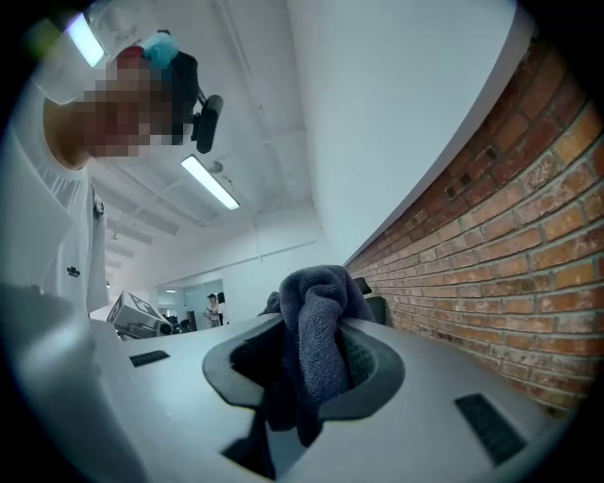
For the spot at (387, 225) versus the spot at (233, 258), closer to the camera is the spot at (387, 225).
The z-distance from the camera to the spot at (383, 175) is 2 feet.
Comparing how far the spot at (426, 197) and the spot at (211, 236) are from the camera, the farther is the spot at (211, 236).
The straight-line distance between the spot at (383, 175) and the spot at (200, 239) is 15 feet.
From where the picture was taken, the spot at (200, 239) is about 12 feet away.
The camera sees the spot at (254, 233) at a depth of 11 feet.
